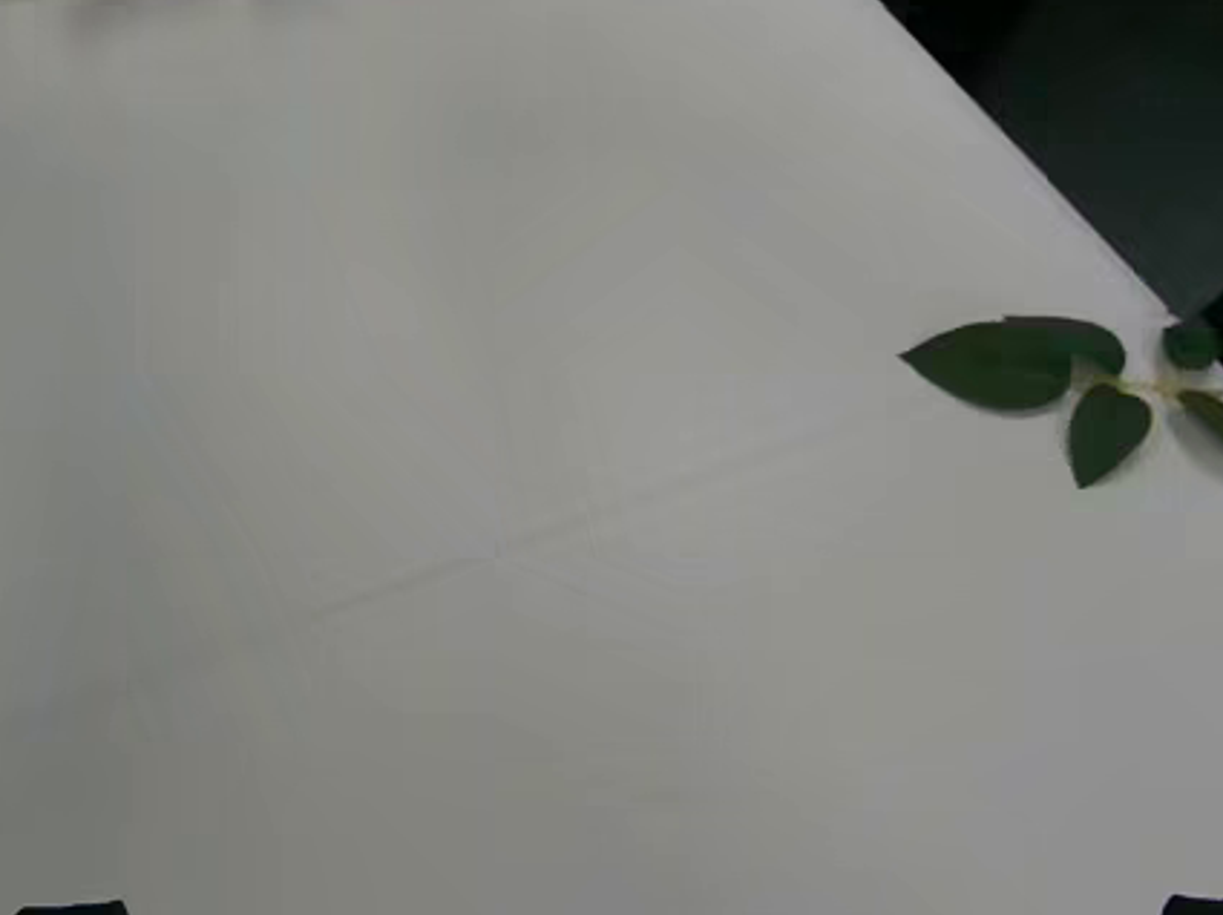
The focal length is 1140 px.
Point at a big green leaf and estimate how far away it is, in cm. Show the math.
Position in the image: (1106, 427)
Opposite edges: (1072, 424), (1128, 452)
Size in the image = √((1128 - 1072)² + (452 - 424)²) = 63 px
Real size ≈ 2.6 cm
Distance from the camera = focal length × real size / size in the image = 1140 × 2.6 / 63 = 47.0 cm
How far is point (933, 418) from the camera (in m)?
0.505
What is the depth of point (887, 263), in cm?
56.2
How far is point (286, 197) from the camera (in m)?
0.560
